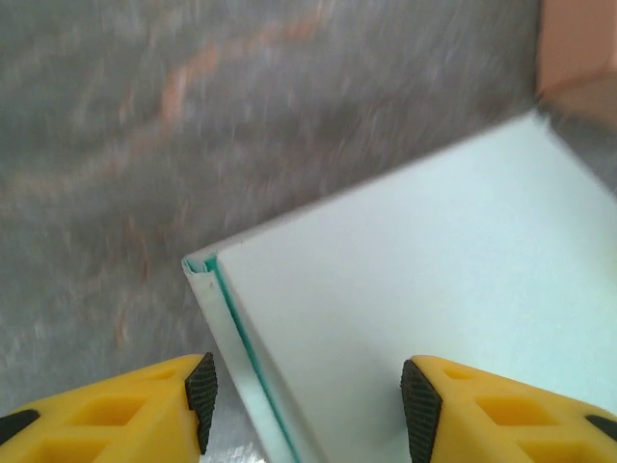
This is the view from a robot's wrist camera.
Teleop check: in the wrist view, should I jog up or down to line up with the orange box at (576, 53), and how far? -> Up by 7.0 centimeters
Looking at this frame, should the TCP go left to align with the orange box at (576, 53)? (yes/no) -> No
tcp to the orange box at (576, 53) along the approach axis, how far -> 15.3 centimeters
